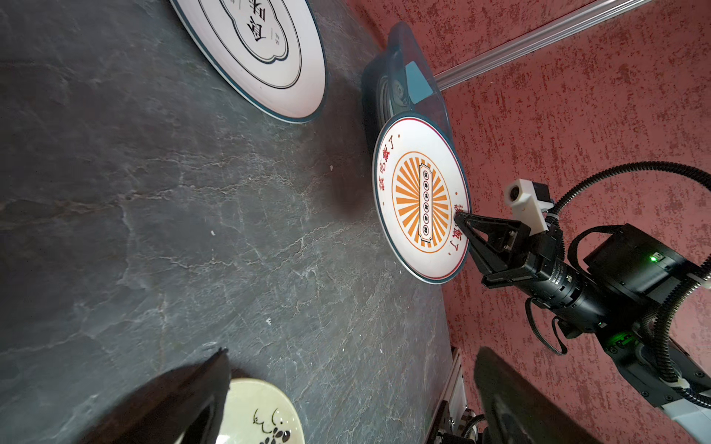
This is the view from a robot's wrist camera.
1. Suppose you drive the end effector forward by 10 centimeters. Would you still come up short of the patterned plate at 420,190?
Yes
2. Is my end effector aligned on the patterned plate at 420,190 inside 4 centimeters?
No
